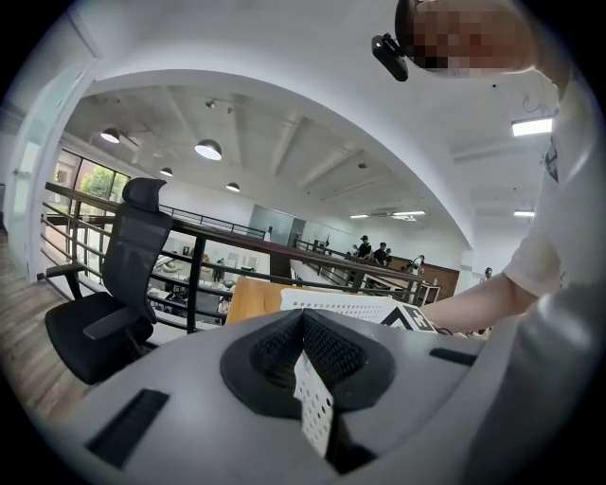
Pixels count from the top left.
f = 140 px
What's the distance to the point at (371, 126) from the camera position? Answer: Approximately 106.5 centimetres
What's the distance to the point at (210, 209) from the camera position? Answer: Approximately 573.5 centimetres
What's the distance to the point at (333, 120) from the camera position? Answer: Approximately 101.3 centimetres
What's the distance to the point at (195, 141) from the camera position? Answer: Approximately 381.6 centimetres
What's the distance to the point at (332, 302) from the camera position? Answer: Approximately 30.8 centimetres
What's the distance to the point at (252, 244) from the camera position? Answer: Approximately 87.1 centimetres
